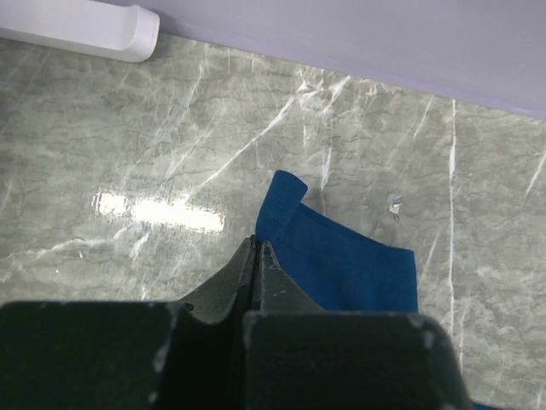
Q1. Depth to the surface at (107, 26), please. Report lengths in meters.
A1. Approximately 0.22 m.

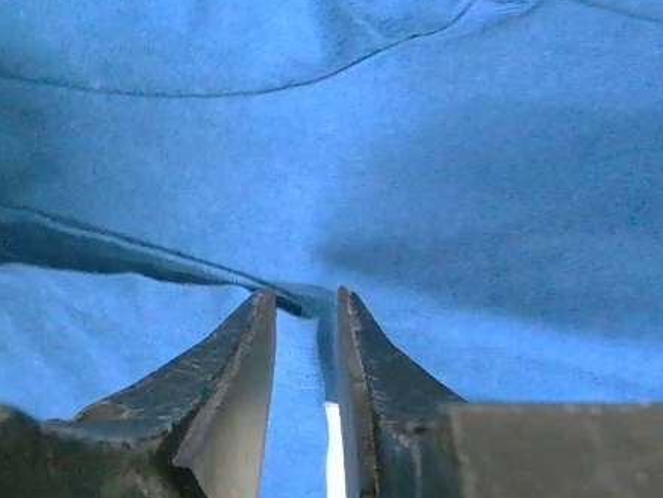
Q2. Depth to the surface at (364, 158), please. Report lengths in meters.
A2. Approximately 0.15 m.

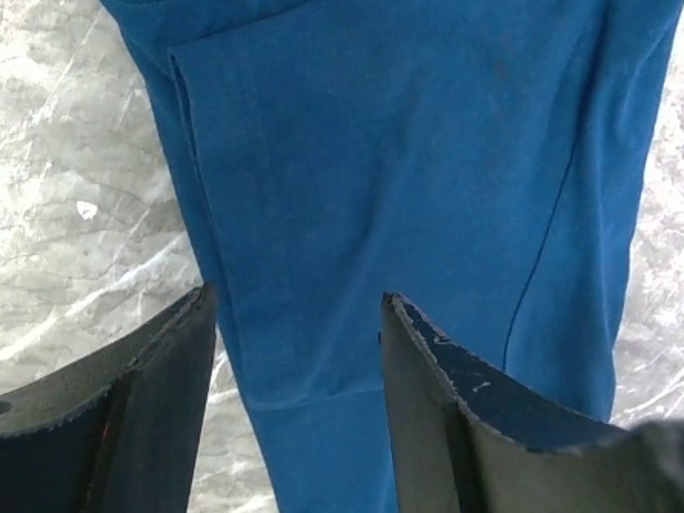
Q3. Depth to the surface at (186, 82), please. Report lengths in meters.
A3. Approximately 0.19 m.

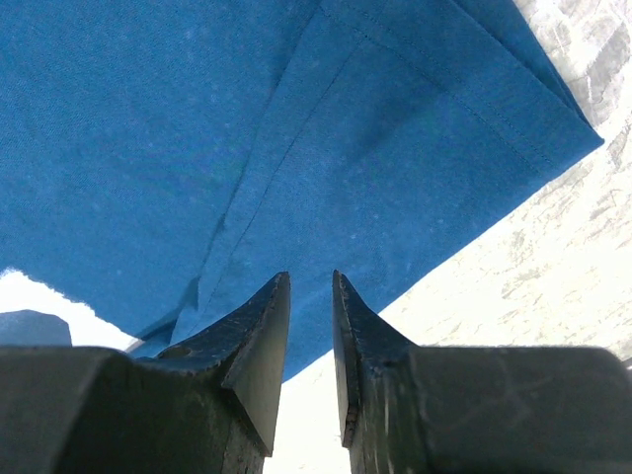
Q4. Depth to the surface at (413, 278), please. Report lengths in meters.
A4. Approximately 0.22 m.

